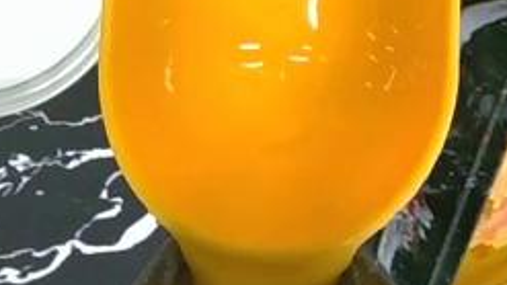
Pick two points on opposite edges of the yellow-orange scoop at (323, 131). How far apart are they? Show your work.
Actual size ≈ 5.2 cm
Edges: (107, 124), (441, 135)
Size in pixels = √((441 − 107)² + (135 − 124)²) = 334 px
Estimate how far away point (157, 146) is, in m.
0.122
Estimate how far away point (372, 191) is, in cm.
12.1
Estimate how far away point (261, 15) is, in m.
0.115
